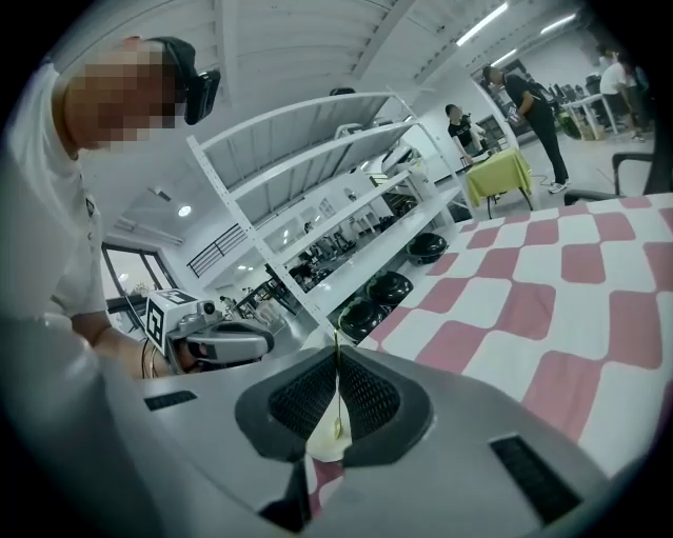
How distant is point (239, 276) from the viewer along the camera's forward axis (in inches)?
220.43

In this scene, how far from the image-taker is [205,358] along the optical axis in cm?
15.4

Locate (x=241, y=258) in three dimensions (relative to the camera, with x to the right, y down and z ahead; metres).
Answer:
(-3.649, -0.405, 5.628)

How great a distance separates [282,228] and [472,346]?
5.774 metres

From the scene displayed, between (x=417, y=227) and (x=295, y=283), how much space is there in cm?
96.1

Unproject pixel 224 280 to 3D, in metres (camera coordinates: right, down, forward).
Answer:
(-4.282, 0.444, 5.406)

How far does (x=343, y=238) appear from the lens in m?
5.031

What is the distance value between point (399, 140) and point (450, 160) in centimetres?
380.1

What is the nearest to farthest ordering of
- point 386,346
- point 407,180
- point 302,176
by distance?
point 386,346 → point 302,176 → point 407,180

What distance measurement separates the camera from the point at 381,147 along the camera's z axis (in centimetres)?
149.1

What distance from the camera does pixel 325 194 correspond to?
507.0cm

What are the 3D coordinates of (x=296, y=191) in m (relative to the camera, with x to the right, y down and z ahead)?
(-0.349, -0.678, 1.287)

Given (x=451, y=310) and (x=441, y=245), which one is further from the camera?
(x=441, y=245)

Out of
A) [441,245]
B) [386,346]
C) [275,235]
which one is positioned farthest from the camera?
[275,235]

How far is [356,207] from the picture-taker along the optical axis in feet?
3.041

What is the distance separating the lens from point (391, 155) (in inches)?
47.23

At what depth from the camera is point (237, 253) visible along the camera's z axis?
5.574 m

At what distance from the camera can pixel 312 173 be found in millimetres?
1159

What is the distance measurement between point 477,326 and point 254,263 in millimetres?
6536

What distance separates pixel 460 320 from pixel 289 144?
5.497 feet

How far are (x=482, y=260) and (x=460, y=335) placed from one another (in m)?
0.165

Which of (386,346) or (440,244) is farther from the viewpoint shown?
(440,244)

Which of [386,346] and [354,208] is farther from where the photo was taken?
[354,208]
